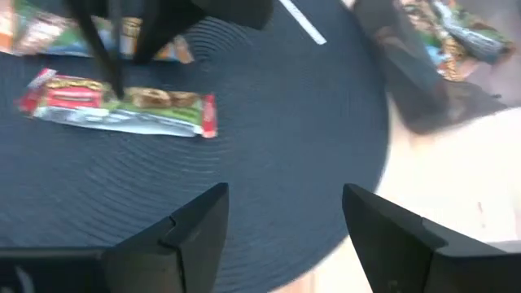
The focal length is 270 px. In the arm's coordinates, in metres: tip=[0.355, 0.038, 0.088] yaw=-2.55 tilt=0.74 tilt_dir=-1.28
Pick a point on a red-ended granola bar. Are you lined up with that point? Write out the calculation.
Red-ended granola bar: pixel (121, 110)
Where the gripper would land if lowered vertically: (240, 216)
Gap right in the picture ~ -0.091 m
Gap up in the picture ~ 0.071 m
Picture right, in the arm's axes = (cos(yaw), sin(yaw)) = (cos(-2.55), sin(-2.55)) = (-0.830, -0.558)
Picture up, in the arm's axes = (-sin(yaw), cos(yaw)) = (0.558, -0.830)
Move = gap right * picture right + gap up * picture up = -0.091 * (-0.830, -0.558) + 0.071 * (0.558, -0.830) = (0.115, -0.008) m
New position = tip + move = (0.355, 0.038) + (0.115, -0.008) = (0.470, 0.030) m
Length of the move = sqrt(0.115**2 + (-0.008)**2) = 0.115 m
Lined up (within 0.02 m)? 0.115 >= 0.02, so no
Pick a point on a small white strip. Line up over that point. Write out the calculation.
Small white strip: pixel (302, 22)
Where the gripper would land if lowered vertically: (240, 216)
Gap right in the picture ~ 0.060 m
Gap up in the picture ~ 0.202 m
Picture right, in the arm's axes = (cos(yaw), sin(yaw)) = (cos(-2.55), sin(-2.55)) = (-0.830, -0.558)
Picture up, in the arm's axes = (-sin(yaw), cos(yaw)) = (0.558, -0.830)
Move = gap right * picture right + gap up * picture up = 0.060 * (-0.830, -0.558) + 0.202 * (0.558, -0.830) = (0.063, -0.201) m
New position = tip + move = (0.355, 0.038) + (0.063, -0.201) = (0.418, -0.163) m
Length of the move = sqrt(0.063**2 + (-0.201)**2) = 0.211 m
Lined up to begin with (within 0.02 m)? 0.211 >= 0.02, so no
